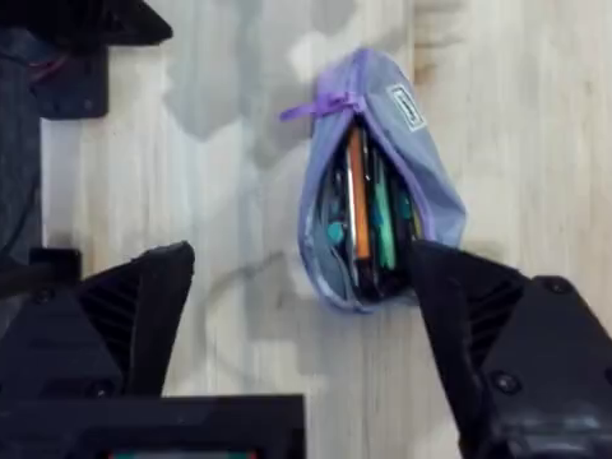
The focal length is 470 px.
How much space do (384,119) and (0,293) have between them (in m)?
0.33

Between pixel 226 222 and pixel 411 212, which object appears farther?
pixel 226 222

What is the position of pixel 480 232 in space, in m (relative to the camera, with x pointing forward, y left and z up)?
(0.412, -0.152, -0.003)

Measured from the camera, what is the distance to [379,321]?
1.390 ft

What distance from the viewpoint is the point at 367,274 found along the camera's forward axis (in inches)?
15.42

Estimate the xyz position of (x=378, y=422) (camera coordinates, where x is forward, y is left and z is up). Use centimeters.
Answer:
(42.7, -6.5, -17.5)

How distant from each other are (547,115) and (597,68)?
2.19 inches

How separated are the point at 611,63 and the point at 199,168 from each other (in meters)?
0.37

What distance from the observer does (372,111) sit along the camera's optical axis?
33.6 cm

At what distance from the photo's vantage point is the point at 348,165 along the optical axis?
0.38m

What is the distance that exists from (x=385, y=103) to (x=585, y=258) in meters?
0.22

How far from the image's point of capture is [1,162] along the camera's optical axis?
1.33 meters

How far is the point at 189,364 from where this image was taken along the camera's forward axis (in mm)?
445

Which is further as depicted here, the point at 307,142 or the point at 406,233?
the point at 307,142

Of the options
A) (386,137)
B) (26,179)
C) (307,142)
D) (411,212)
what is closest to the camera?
(386,137)

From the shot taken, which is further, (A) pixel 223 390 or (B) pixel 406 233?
(A) pixel 223 390

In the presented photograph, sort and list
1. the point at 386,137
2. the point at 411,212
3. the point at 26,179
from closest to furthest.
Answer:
the point at 386,137 < the point at 411,212 < the point at 26,179

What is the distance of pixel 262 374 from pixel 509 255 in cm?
24.7

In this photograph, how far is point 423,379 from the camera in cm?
42.1

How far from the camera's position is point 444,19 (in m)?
0.41

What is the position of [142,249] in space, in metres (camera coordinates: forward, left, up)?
(0.447, 0.158, -0.019)

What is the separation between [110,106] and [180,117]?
0.237 feet

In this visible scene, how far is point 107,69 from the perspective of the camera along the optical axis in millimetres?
446
